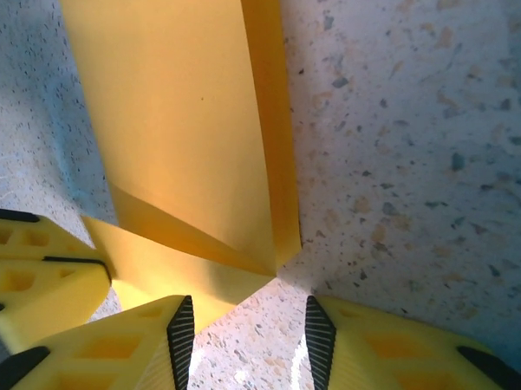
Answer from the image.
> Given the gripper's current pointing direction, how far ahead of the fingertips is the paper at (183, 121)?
26 millimeters
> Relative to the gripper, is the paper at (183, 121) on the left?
yes
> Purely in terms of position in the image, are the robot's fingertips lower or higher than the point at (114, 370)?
higher
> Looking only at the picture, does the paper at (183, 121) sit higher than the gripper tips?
yes
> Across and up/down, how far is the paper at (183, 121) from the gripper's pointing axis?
left 19 millimeters; up 46 millimeters
